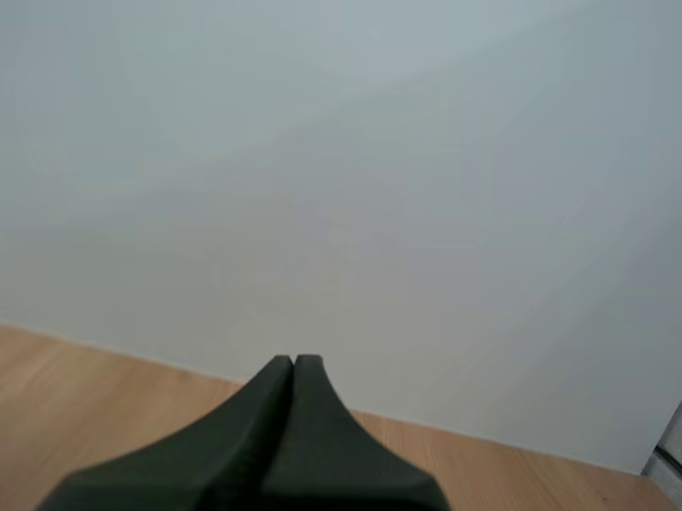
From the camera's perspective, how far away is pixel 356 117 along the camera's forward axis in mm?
373

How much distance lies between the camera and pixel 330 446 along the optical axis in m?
0.065

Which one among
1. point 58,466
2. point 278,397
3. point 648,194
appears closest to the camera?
point 278,397

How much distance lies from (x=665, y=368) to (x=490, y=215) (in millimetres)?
270

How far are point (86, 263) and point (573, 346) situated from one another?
0.504 metres

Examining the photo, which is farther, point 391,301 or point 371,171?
point 391,301

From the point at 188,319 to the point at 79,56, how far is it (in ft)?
0.832

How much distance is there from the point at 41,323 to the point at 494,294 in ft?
1.504

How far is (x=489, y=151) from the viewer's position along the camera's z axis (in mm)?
384

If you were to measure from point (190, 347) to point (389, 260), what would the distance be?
22.2 cm

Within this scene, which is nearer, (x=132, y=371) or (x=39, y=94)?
(x=39, y=94)

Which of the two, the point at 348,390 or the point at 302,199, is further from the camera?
the point at 348,390

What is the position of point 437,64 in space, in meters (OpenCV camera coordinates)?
(0.083, -0.173, 0.364)

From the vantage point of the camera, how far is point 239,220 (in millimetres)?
392

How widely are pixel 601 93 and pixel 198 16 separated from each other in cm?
36.4

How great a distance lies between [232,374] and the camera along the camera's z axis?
1.410ft

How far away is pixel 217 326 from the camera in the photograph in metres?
0.417

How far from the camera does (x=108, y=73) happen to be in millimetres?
355

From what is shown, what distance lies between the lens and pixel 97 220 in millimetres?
387

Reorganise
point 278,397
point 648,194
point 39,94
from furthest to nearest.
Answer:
point 648,194 > point 39,94 > point 278,397

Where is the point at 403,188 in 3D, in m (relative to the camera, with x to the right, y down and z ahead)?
(0.056, -0.067, 0.390)

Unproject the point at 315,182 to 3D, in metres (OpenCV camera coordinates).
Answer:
(-0.026, -0.072, 0.386)

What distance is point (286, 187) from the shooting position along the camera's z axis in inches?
15.18
